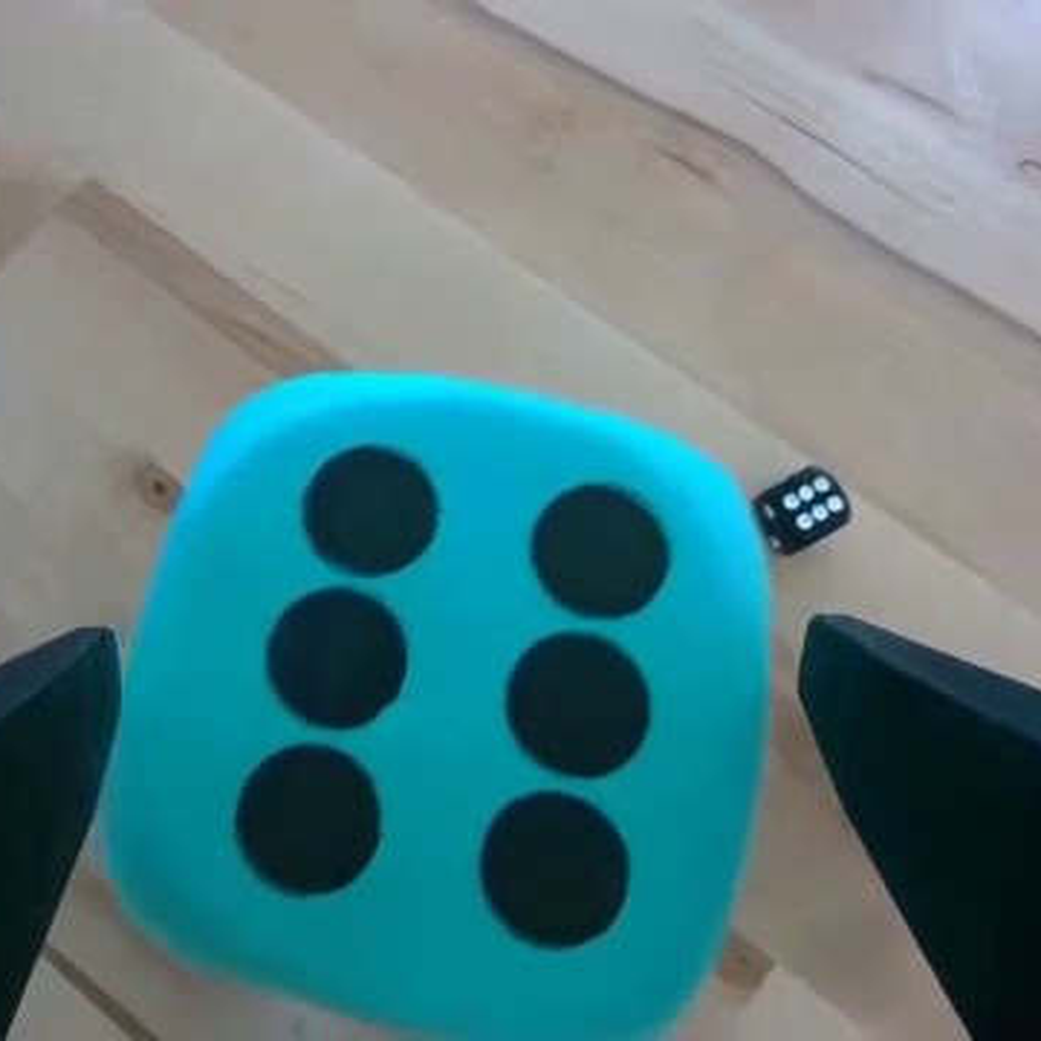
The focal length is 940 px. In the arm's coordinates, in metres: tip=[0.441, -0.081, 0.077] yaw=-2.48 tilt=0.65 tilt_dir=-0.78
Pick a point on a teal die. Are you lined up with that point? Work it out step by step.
Teal die: pixel (443, 695)
Where the gripper would land if it went straight down: (485, 676)
Error right in the image ~ -0.005 m
Error up in the image ~ -0.003 m
Image right, in the arm's axes = (cos(yaw), sin(yaw)) = (cos(-2.48), sin(-2.48)) = (-0.789, -0.614)
Image up, in the arm's axes = (-sin(yaw), cos(yaw)) = (0.614, -0.789)
Move = error right * image right + error up * image up = -0.005 * (-0.789, -0.614) + (-0.003) * (0.614, -0.789) = (0.002, 0.005) m
Goal = tip + move = (0.441, -0.081) + (0.002, 0.005) = (0.443, -0.076) m
Length of the move = sqrt(0.002**2 + 0.005**2) = 0.005 m
Lined up (within 0.02 m)? 0.005 < 0.02, so yes
